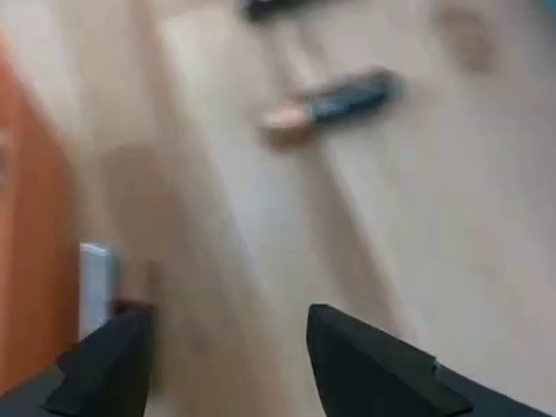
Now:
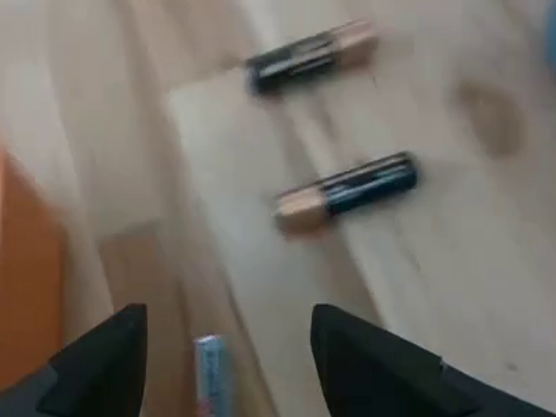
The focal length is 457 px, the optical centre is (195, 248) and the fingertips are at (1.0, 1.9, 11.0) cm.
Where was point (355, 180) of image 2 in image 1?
[338, 93]
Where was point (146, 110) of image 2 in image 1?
[144, 36]
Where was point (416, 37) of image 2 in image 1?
out of view
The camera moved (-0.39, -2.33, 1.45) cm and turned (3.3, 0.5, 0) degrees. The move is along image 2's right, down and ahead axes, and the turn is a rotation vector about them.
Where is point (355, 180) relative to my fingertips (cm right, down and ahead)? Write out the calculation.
Same point in image 1: (338, 93)
Lens distortion: small
Corrected for the turn = (338, 93) rotated by (-3.3, -0.5, 0) degrees = (331, 122)
Shift in y = 122 − 180 = -58 px
Pixels from centre = 122 − 248 = -126 px
Depth = (focal length × move down − pixels from centre × move ahead) ÷ shift = (457 × (-2.33) − (-126) × 1.45) ÷ (-58) = (-1064.81 − (-182.7)) ÷ (-58) = -882.11 ÷ (-58) = 15.2 cm
Right of the camera = (x − centre x) × depth ÷ focal length = (355 − 195) × 15.2 ÷ 457 = 5.3 cm
Down from the camera = (y − centre y) × depth ÷ focal length = (180 − 248) × 15.2 ÷ 457 = -2.3 cm
From the fingertips = (right, down, depth) − fingertips = (5.3, -2.3, 15.2) − (1.0, 1.9, 11.0) = (4.3, -4.2, 4.2) cm
Between the fingers? no
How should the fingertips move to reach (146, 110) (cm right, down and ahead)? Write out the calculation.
Same point in image 1: (144, 36)
Lens distortion: small
Corrected for the turn = (144, 36) rotated by (-3.3, -0.5, 0) degrees = (141, 67)
Shift in y = 67 − 110 = -43 px
Pixels from centre = 67 − 248 = -181 px
Depth = (focal length × move down − pixels from centre × move ahead) ÷ shift = (457 × (-2.33) − (-181) × 1.45) ÷ (-43) = (-1064.81 − (-262.45)) ÷ (-43) = -802.36 ÷ (-43) = 18.7 cm
Right of the camera = (x − centre x) × depth ÷ focal length = (146 − 195) × 18.7 ÷ 457 = -2.0 cm
Down from the camera = (y − centre y) × depth ÷ focal length = (110 − 248) × 18.7 ÷ 457 = -5.6 cm
From the fingertips = (right, down, depth) − fingertips = (-2.0, -5.6, 18.7) − (1.0, 1.9, 11.0) = (-3.0, -7.5, 7.7) cm
Between the fingers? no
